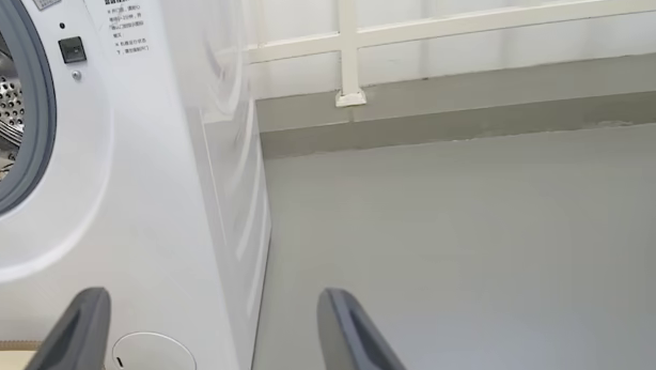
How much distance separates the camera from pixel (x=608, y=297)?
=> Around 75.9 cm.
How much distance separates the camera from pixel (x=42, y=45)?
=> Around 42.2 cm.
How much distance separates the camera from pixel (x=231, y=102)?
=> Around 63.5 cm.
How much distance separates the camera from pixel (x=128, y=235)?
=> Around 49.4 cm.
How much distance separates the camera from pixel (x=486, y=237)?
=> Around 90.4 cm.
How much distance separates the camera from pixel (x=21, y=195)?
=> Around 49.1 cm.
